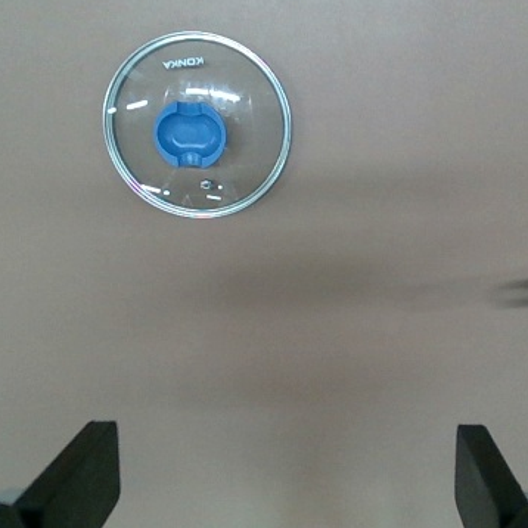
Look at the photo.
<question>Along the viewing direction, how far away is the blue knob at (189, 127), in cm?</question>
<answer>About 48.0 cm</answer>
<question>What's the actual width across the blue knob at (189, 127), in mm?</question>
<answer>About 59 mm</answer>
